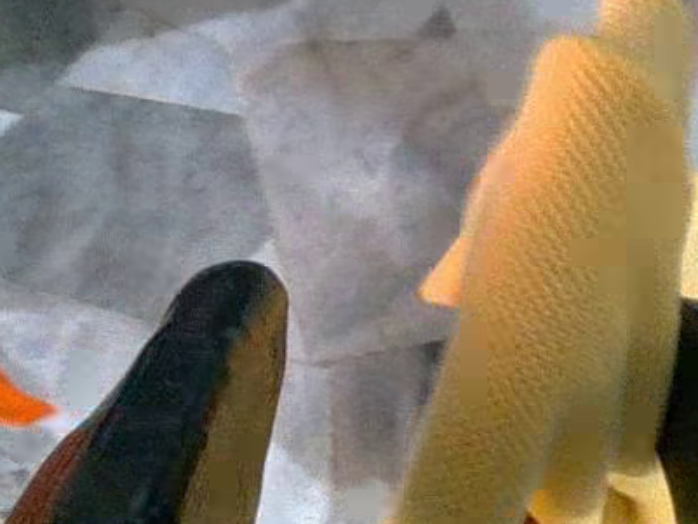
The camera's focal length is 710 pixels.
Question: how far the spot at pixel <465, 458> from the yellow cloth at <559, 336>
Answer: 1.6 centimeters or so.

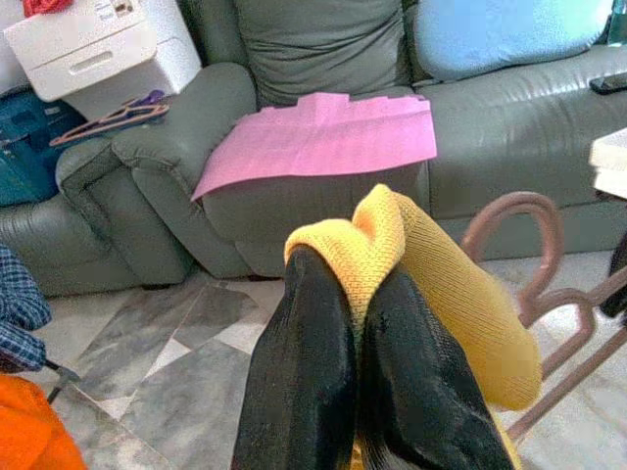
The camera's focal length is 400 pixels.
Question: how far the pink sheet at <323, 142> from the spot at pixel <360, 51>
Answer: 43.6 centimeters or so.

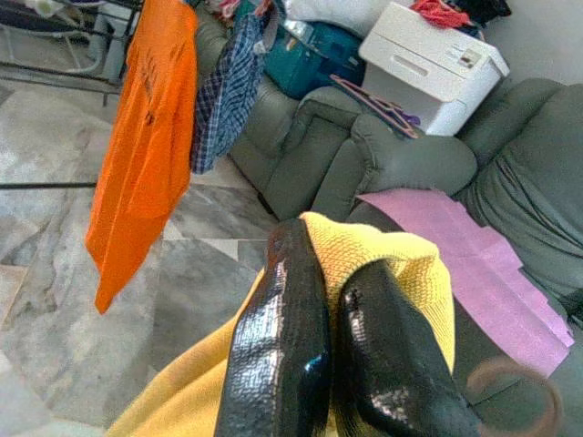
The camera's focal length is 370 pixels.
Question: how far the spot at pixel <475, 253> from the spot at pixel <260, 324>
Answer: 109.5 centimeters or so.

